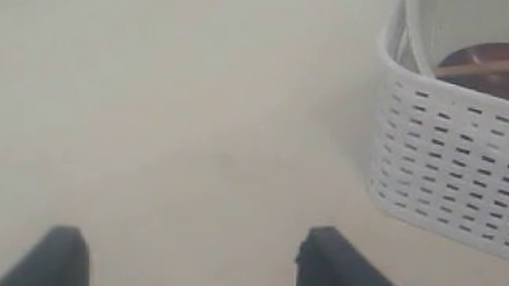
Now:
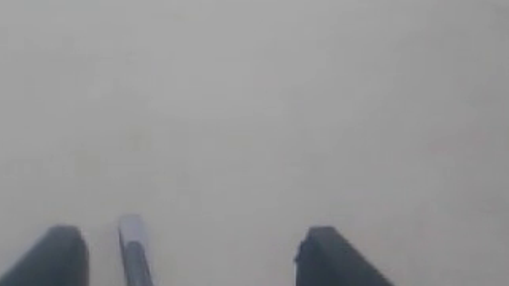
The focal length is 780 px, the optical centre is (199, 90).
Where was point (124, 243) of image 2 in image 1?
out of view
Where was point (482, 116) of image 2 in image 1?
[229, 277]
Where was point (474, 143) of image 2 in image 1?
out of view
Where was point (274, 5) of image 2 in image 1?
out of view
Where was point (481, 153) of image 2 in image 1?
out of view
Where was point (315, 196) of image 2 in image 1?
out of view
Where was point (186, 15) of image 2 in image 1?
out of view
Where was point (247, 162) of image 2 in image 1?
out of view
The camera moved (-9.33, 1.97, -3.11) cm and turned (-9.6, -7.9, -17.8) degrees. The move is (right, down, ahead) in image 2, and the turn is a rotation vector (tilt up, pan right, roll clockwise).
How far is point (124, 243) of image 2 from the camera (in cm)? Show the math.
Match in image 1: out of view, so can't triangulate
Estimated depth: about 31.6 cm
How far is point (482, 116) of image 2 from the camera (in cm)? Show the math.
Match in image 1: (229, 277)
Lens distortion: small
Without the rotation = (229, 277) rotated by (9.6, 7.9, 17.8) degrees = (296, 163)
Parallax in x = 296 - 482 = -186 px
Pixels from centre = 296 - 199 = 97 px
Depth = (focal length * move right - pixels from centre * move ahead) / parallax = (780 * (-9.33) - 97 * (-3.11)) / (-186) = (-7277.4 - (-301.67)) / (-186) = -6975.73 / (-186) = 37.5 cm
